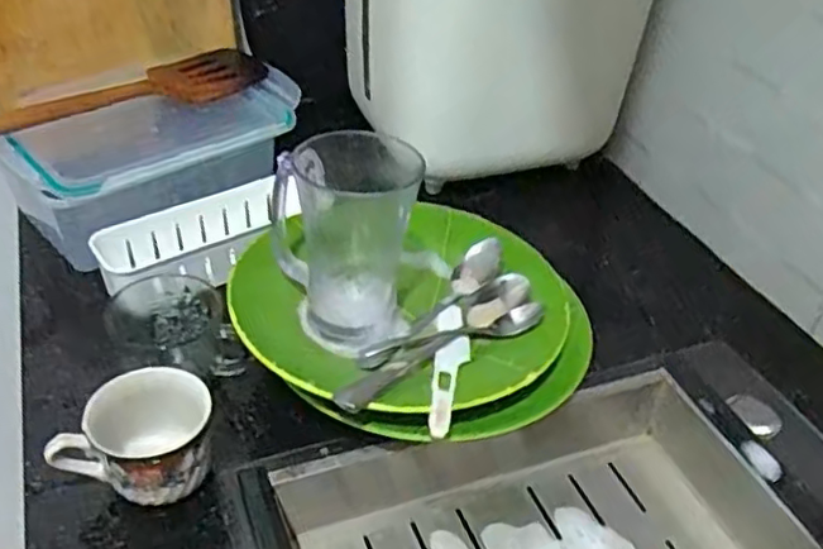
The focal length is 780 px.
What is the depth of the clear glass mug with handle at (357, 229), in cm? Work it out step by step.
Edges: (361, 130), (334, 351)
Actual size ≈ 15.3 cm
Size in the image = √((361 − 334)² + (351 − 130)²) = 223 px
Depth = focal length × actual size / size in the image = 780 × 15.3 / 223 = 53.5 cm
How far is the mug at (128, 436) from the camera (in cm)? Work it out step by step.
Edges: (43, 450), (210, 450)
Actual size ≈ 10.9 cm
Size in the image = 210 − 43 = 167 px
Depth = focal length × actual size / size in the image = 780 × 10.9 / 167 = 50.9 cm
